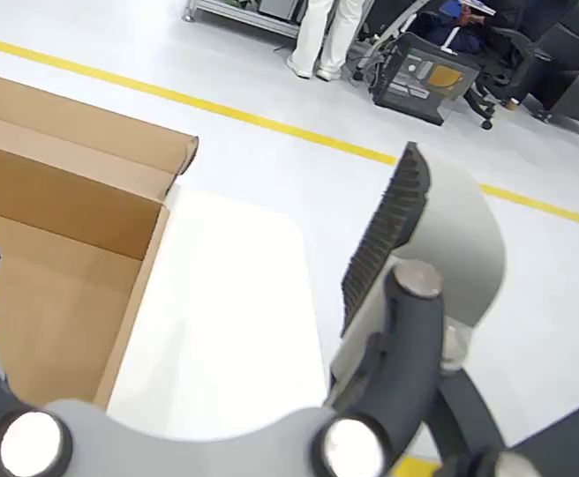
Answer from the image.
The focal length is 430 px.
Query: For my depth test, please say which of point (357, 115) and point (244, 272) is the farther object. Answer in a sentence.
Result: The farther one is point (357, 115).
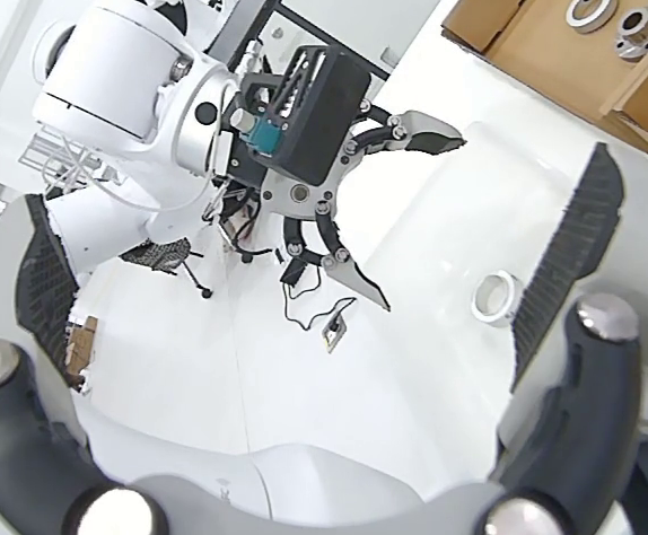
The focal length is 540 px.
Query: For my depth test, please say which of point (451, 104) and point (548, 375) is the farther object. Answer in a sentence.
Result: The farther one is point (451, 104).
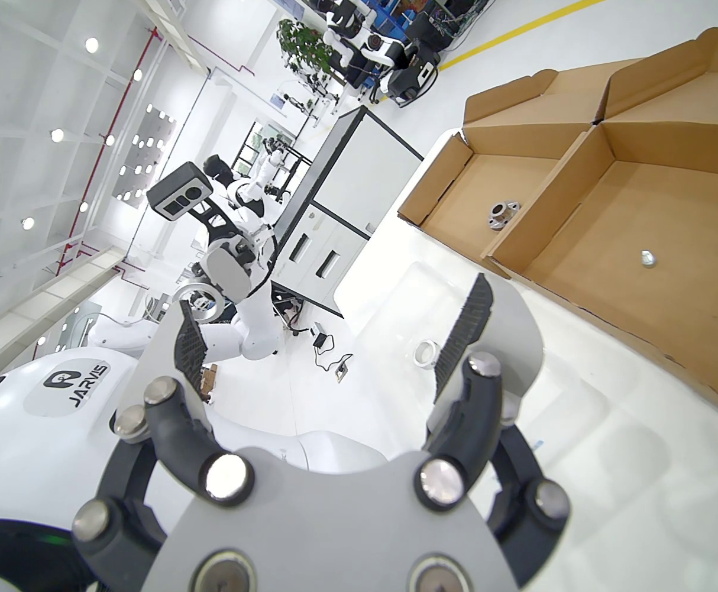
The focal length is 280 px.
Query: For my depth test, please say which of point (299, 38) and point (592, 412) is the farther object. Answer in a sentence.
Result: The farther one is point (299, 38).
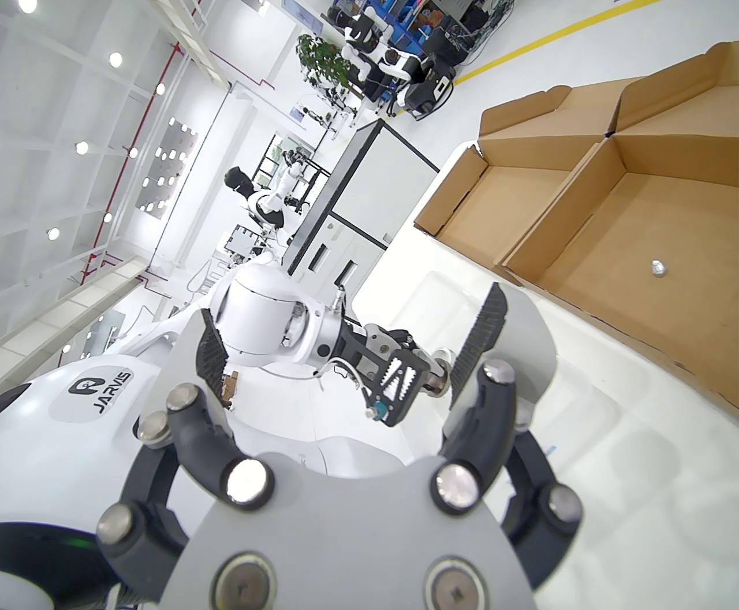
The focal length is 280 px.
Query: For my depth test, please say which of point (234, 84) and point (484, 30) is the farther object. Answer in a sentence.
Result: The farther one is point (234, 84).
